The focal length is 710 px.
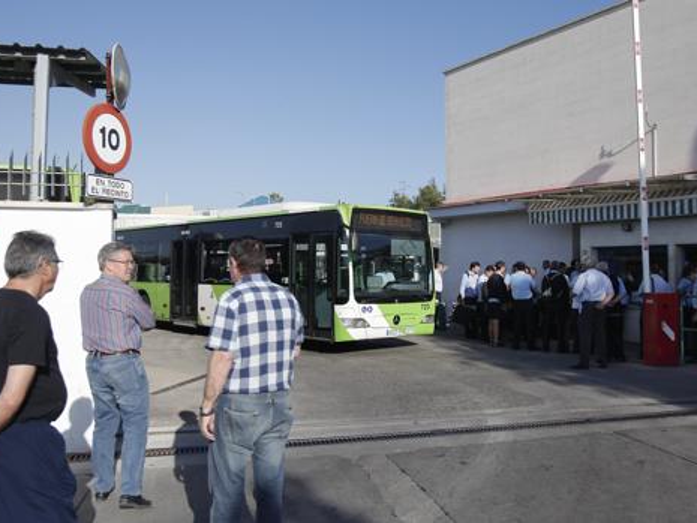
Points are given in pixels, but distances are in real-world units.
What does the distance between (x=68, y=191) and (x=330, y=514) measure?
3926 mm

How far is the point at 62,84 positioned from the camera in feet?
26.0

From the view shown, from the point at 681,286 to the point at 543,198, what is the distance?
4.82 metres

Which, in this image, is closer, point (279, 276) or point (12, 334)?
point (12, 334)

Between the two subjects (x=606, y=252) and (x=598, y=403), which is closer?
(x=598, y=403)

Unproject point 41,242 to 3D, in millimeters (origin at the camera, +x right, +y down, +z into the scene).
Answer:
(-1487, -94, 3483)

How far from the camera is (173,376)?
11.2 m

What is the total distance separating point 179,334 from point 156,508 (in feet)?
44.0

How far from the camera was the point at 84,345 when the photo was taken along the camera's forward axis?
5.36 m

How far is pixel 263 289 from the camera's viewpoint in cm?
403

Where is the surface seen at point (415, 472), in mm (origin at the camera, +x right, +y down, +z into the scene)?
(580, 1815, 6075)

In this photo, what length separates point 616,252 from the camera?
1676 centimetres

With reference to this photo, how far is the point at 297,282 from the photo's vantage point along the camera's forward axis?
14.7 metres

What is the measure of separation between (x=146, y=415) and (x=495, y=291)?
10912 millimetres

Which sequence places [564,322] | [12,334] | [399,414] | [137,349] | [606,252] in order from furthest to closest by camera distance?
[606,252] → [564,322] → [399,414] → [137,349] → [12,334]

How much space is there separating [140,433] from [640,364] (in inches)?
389

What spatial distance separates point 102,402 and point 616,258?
14.1 meters

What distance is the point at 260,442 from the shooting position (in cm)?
393

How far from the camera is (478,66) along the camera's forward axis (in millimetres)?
21544

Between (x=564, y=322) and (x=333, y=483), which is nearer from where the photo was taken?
(x=333, y=483)

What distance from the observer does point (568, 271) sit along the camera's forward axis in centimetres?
1576

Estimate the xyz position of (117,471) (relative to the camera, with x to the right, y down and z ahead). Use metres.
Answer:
(-2.05, 1.87, 6.37)

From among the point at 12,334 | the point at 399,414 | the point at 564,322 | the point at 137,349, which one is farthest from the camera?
the point at 564,322
